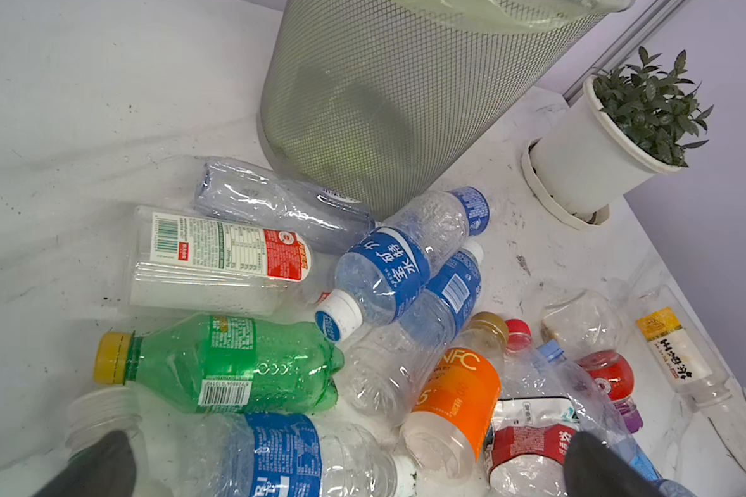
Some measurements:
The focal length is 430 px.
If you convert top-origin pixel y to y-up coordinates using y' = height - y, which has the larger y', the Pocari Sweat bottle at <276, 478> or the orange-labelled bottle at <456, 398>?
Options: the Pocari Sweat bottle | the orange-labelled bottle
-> the orange-labelled bottle
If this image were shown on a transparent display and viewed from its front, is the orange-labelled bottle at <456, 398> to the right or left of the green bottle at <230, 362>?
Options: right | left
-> right
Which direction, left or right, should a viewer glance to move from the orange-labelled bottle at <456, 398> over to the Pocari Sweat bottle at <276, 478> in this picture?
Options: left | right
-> left
